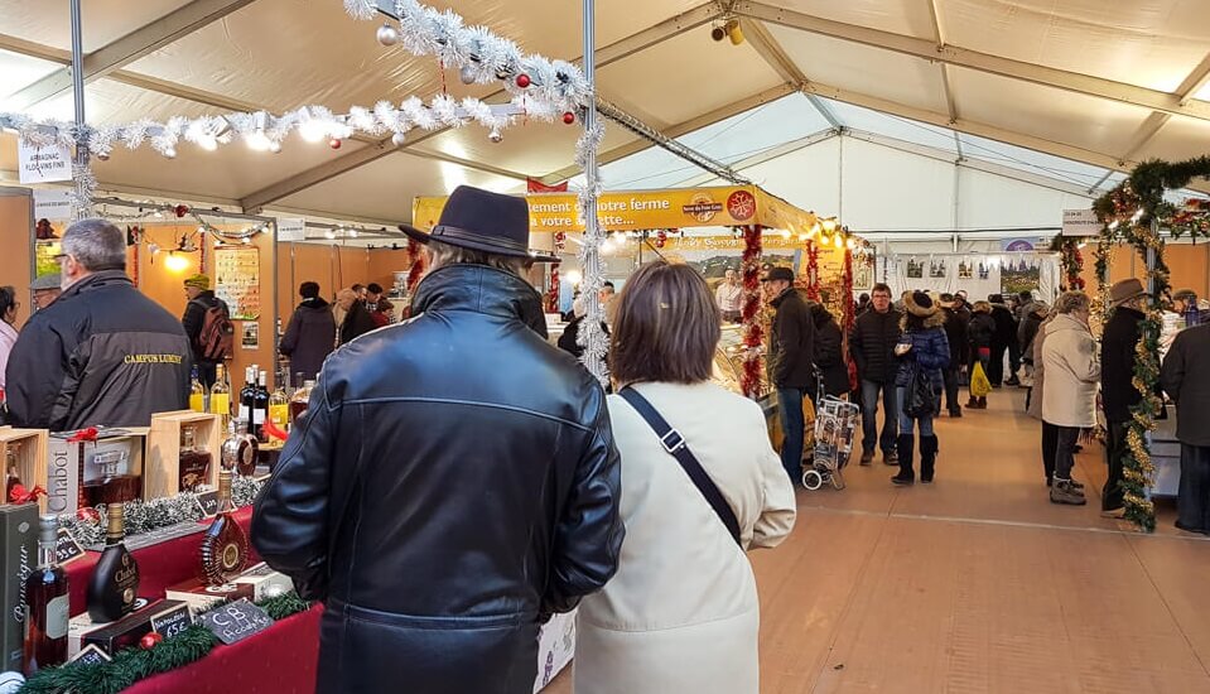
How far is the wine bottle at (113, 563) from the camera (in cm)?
198.2
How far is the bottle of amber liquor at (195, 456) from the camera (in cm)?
263.5
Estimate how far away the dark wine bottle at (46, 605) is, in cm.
178.5
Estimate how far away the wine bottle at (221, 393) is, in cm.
300.4
